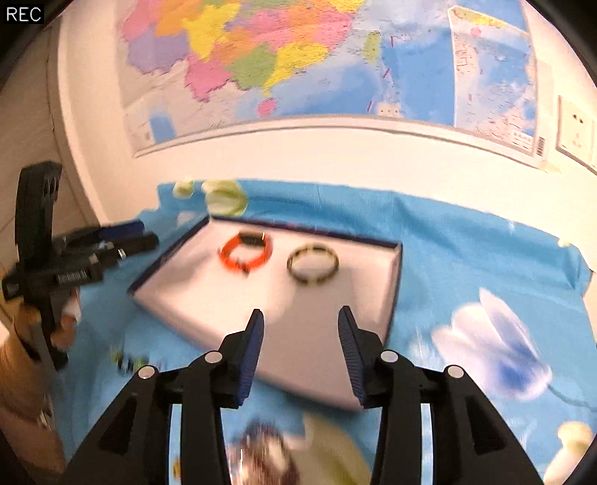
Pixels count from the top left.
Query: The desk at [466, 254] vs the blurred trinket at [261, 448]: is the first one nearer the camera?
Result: no
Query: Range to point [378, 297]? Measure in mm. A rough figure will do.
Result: 227 millimetres
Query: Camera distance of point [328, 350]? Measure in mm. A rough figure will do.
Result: 191 millimetres
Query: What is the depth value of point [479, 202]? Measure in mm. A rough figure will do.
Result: 251 millimetres
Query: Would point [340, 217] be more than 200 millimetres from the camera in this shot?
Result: yes
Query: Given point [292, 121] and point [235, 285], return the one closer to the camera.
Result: point [235, 285]
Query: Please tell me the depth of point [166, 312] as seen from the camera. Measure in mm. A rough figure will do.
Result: 240 millimetres
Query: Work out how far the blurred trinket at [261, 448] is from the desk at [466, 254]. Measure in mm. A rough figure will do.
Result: 340 millimetres
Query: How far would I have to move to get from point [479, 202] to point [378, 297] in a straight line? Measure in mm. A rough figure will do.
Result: 218 millimetres
